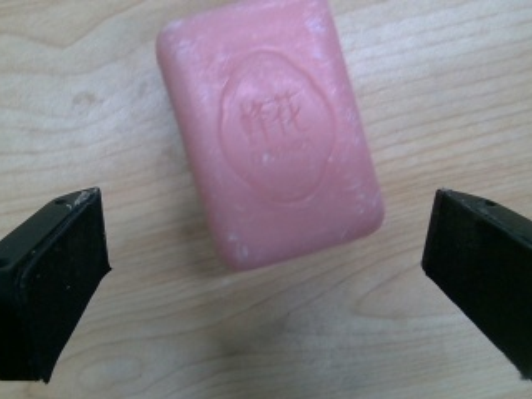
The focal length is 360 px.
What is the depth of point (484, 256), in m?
0.076
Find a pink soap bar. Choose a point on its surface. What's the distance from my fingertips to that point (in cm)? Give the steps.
Where the fingertips would meet: pixel (258, 223), depth ≈ 11.4 cm
Pink soap bar: pixel (250, 57), depth ≈ 10.0 cm
Ahead = object depth - fingertip depth = 10.0 - 11.4 = -1.4 cm
Right of the fingertips ≈ -0.3 cm
Down from the fingertips ≈ -4.7 cm
Straight-line distance = √(ahead² + right² + down²) = √((-1.4)² + (-0.3)² + (-4.7)²) = 4.9 cm
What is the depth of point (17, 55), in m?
0.128
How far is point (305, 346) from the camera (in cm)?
13.6
